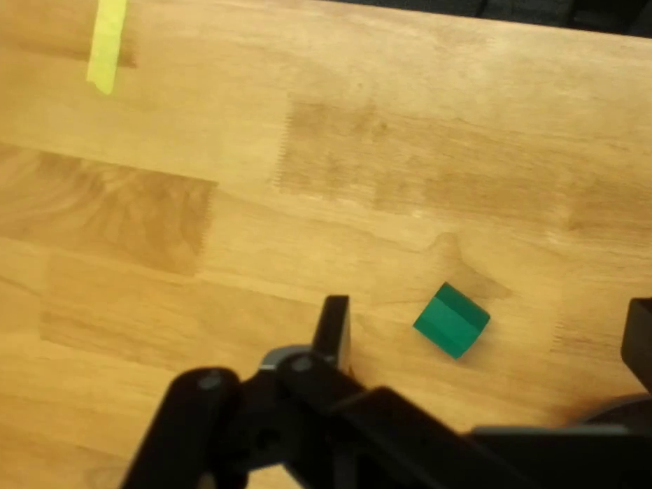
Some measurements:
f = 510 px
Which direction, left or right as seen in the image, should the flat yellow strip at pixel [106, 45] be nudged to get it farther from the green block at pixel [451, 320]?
left
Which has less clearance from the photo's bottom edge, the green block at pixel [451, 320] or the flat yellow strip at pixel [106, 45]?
the green block
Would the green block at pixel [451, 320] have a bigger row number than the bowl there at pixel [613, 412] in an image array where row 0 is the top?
no
